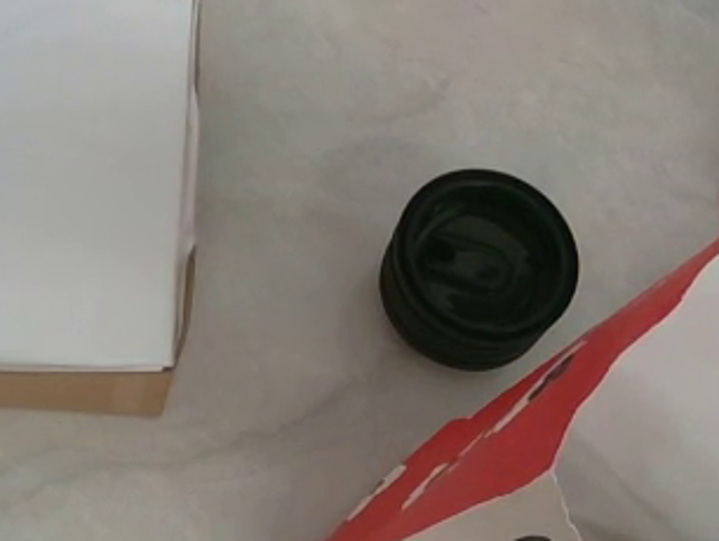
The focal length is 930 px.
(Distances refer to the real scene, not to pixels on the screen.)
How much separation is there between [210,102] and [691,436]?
311 mm

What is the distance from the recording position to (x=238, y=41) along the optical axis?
0.525 meters

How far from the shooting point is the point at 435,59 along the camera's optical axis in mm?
561

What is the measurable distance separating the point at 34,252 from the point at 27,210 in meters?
0.020

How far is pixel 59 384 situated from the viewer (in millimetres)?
372

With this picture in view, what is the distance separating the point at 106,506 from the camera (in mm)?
394

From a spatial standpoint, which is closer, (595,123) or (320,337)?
(320,337)

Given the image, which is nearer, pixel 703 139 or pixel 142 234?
pixel 142 234

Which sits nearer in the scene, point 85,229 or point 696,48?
point 85,229

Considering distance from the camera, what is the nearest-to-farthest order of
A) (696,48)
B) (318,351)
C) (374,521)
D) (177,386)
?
(374,521) → (177,386) → (318,351) → (696,48)

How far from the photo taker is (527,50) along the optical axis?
0.587 meters

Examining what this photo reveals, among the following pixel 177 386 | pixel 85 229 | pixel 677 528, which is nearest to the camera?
pixel 677 528

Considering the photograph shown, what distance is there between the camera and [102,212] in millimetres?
394

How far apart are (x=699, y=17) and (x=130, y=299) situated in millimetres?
468

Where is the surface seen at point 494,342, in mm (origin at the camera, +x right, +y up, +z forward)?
(63, -33, 427)

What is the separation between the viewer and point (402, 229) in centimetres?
43.6

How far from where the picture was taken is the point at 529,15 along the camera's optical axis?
0.601 metres

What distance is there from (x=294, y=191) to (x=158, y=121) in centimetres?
9.3

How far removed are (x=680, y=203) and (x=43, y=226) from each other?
376 millimetres

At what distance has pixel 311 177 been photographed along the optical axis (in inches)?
19.60

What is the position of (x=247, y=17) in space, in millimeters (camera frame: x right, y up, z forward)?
(-64, 144, 535)

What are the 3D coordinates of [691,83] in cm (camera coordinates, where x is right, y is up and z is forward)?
(22.2, 12.5, 61.7)

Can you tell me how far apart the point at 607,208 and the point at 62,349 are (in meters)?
0.330
